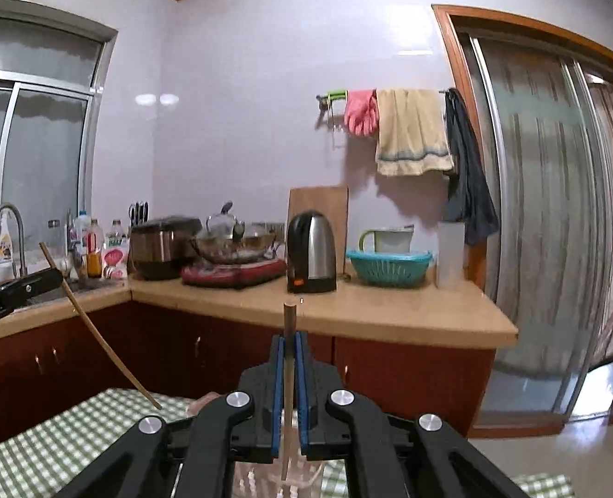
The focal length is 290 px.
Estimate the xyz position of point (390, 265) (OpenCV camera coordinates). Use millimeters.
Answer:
(250, 47, 816)

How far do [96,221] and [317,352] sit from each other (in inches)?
45.26

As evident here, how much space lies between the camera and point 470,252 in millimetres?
939

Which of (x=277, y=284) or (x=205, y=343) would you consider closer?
(x=205, y=343)

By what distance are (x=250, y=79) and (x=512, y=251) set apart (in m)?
1.552

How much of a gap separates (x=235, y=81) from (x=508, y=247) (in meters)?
1.539

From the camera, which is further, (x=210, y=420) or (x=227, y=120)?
(x=227, y=120)

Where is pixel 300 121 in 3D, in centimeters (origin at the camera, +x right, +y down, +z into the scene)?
(-2.2, -57.5, 118.9)

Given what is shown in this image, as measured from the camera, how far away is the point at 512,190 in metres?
1.091

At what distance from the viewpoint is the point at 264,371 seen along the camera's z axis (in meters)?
0.094

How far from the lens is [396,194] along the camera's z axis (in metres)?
1.069

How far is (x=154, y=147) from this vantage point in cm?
153.4

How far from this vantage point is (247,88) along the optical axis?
4.166ft

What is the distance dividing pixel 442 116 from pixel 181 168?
4.369ft

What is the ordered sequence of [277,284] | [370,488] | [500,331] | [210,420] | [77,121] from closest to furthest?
[370,488]
[210,420]
[500,331]
[277,284]
[77,121]

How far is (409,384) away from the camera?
0.545 meters

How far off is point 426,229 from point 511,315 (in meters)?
0.687

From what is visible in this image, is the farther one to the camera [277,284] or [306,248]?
[277,284]

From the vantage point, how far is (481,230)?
2.855ft

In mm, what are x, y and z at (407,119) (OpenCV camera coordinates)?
(383, -491, 940)

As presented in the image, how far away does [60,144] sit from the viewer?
1074mm

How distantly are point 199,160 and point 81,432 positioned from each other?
4.461 ft

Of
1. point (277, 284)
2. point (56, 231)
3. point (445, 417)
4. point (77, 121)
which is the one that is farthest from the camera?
point (77, 121)
